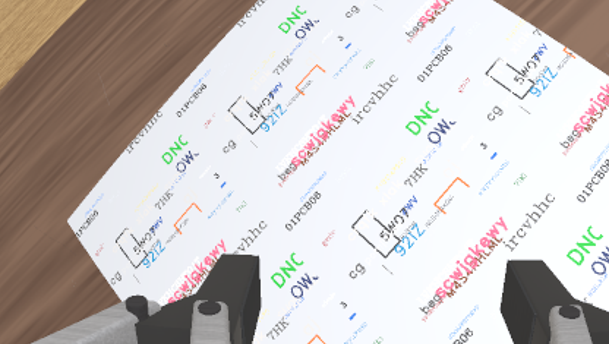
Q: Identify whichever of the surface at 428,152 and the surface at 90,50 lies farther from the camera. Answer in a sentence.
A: Comparing the surface at 428,152 with the surface at 90,50, the object at greater depth is the surface at 90,50.
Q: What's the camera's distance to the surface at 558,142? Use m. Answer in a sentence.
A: From the viewpoint of this photo, the surface at 558,142 is 0.220 m away.
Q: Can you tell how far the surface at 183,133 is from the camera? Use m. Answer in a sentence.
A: Along the camera's viewing axis, the surface at 183,133 is 0.285 m out.
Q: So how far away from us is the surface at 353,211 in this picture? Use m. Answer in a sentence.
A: The estimated depth of the surface at 353,211 from the camera is 0.243 m.
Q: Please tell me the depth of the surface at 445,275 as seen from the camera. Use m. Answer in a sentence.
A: In camera coordinates, the surface at 445,275 has a depth of 0.222 m.
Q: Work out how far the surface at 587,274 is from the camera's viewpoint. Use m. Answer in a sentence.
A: The distance between the camera and the surface at 587,274 comes out to 0.203 m.
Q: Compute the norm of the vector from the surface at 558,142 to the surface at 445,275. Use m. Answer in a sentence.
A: The surface at 558,142 and the surface at 445,275 sit about 0.067 m from each other.
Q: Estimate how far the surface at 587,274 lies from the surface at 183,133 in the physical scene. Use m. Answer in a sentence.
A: A string stretched from the surface at 183,133 to the surface at 587,274 would measure 0.187 m.
